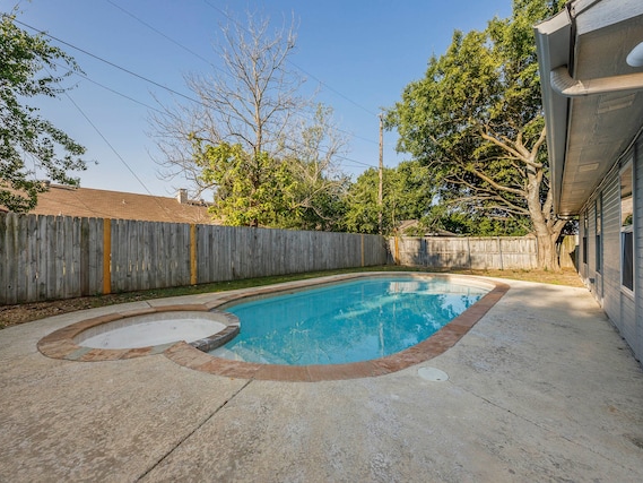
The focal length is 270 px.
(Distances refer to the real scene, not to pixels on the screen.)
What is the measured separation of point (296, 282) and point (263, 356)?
4270 millimetres

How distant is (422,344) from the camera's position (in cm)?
314

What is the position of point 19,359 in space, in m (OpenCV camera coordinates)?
(-2.84, 1.11, 2.46)

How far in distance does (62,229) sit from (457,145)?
1344 centimetres

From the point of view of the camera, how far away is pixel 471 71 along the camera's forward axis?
32.0ft

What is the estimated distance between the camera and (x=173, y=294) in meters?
5.79

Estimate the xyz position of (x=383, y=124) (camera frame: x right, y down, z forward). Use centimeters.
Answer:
(326, -619, 1475)

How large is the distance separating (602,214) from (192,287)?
28.1 ft

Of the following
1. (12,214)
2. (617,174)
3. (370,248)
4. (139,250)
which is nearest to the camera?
(617,174)

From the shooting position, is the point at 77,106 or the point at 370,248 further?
the point at 370,248

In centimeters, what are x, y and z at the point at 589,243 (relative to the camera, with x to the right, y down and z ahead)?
(648, 5, 697)

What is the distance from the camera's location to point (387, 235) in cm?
1526

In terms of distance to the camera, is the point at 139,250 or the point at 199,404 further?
the point at 139,250

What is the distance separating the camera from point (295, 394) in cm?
202

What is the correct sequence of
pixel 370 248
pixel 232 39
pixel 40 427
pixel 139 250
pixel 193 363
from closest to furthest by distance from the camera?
pixel 40 427, pixel 193 363, pixel 139 250, pixel 232 39, pixel 370 248

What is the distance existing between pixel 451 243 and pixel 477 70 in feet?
24.6

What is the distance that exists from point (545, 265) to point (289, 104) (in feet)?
39.5

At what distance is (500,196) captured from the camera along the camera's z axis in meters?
12.8

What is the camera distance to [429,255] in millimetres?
14575

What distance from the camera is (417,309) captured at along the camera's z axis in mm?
6400

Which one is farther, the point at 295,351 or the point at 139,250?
the point at 139,250

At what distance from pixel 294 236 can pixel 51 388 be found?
8.32 meters

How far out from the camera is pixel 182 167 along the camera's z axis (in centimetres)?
1005
